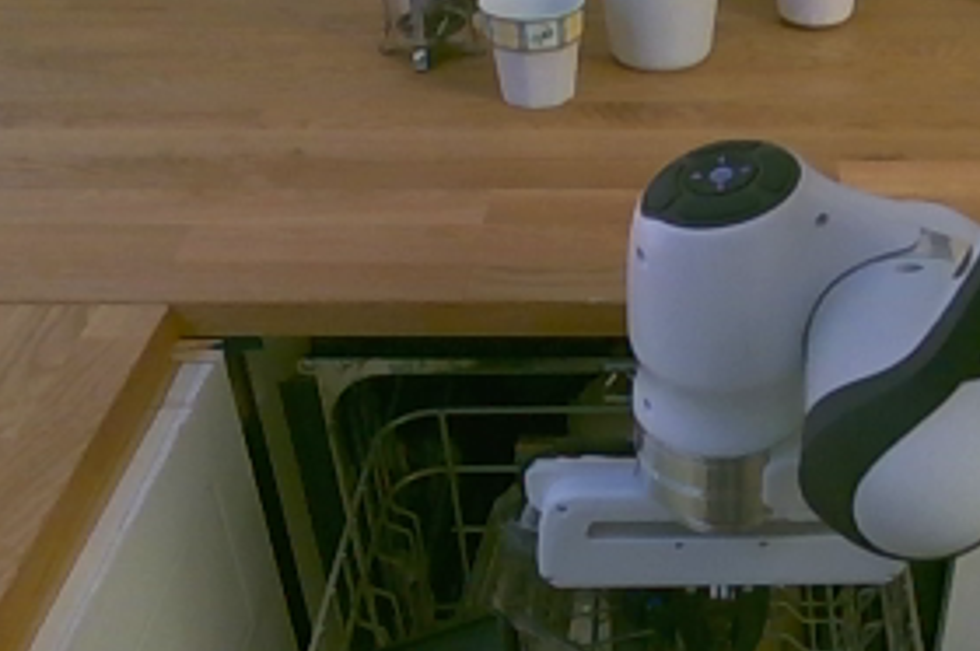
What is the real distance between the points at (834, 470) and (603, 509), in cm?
19.0
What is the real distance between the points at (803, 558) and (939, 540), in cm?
18.0
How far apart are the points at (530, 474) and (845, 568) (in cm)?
17.7
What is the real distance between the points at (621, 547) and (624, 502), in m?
0.04
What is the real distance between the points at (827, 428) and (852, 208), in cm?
11.1
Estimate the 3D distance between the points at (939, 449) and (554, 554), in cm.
26.9
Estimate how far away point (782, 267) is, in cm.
60.1
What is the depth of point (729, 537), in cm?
73.8
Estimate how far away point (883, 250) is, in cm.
61.4
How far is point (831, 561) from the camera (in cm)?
74.7
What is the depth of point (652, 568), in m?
0.75
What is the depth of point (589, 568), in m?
0.76
